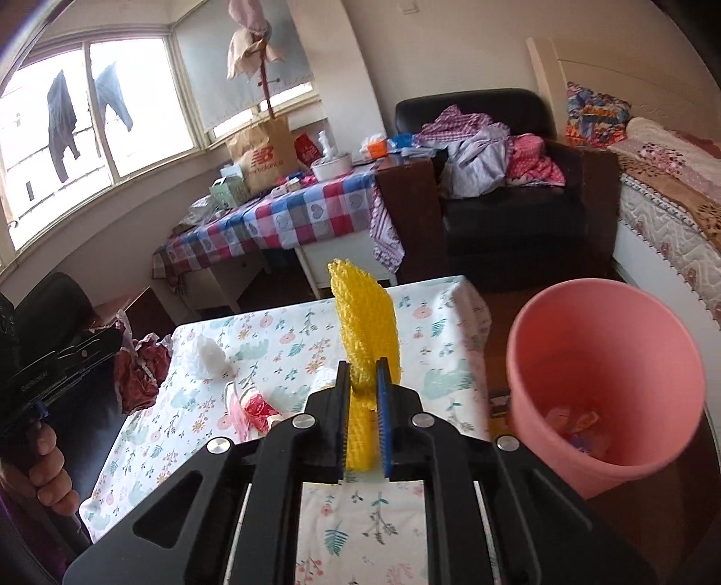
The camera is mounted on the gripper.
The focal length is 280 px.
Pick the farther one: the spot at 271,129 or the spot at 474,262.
The spot at 271,129
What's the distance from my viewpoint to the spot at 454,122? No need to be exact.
Approximately 105 centimeters
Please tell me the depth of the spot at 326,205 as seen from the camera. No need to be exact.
Approximately 97 centimeters
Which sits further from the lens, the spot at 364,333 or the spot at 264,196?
The spot at 264,196
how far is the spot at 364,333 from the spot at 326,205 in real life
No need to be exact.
Approximately 92 centimeters
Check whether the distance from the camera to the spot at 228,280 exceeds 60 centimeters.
Yes
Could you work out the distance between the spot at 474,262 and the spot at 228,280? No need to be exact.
Approximately 122 centimeters
